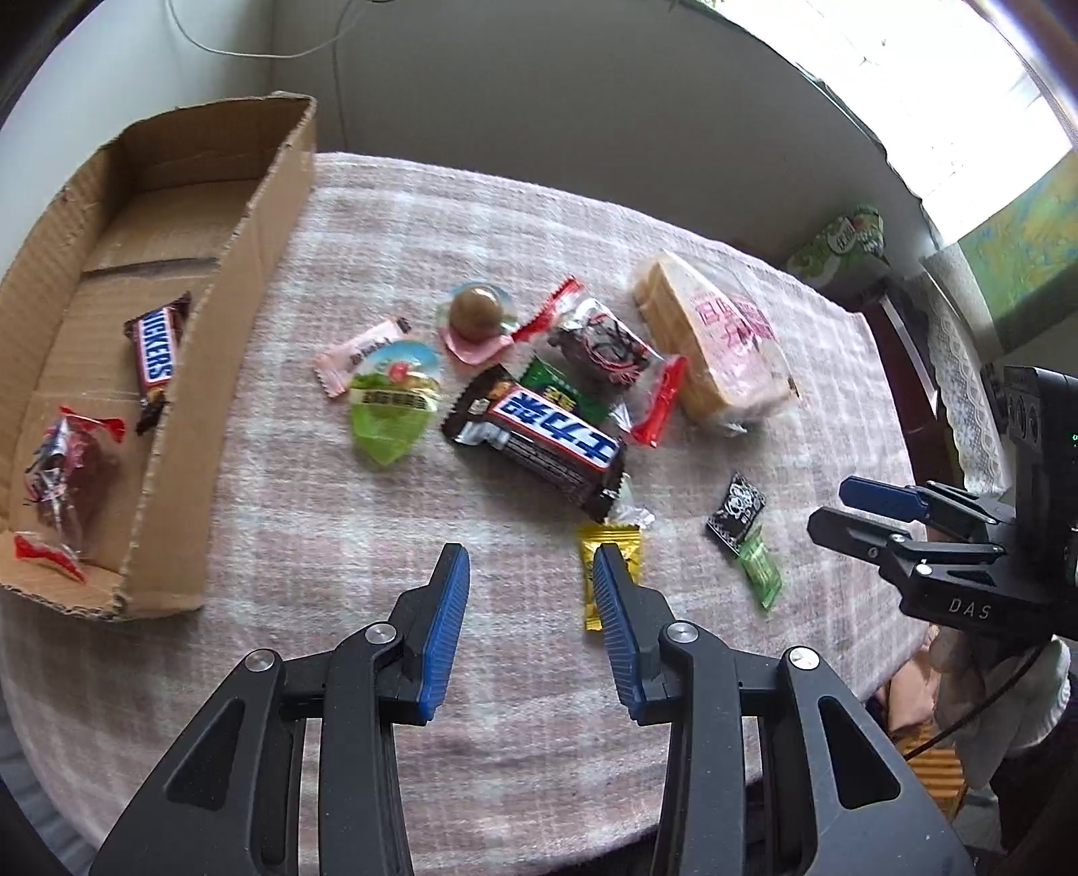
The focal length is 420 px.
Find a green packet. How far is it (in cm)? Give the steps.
Pixel: (540, 375)
Endpoints: (526, 368), (607, 416)
Size in pixels = √((607 - 526)² + (416 - 368)²) = 94 px
Real size ≈ 4.6 cm
Distance from the camera = focal length × real size / size in pixels = 420 × 4.6 / 94 = 20.6 cm
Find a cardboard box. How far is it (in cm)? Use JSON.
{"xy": [222, 232], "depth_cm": 16.2}
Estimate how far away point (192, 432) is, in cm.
10.5
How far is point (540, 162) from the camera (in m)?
0.59
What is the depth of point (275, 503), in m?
0.14
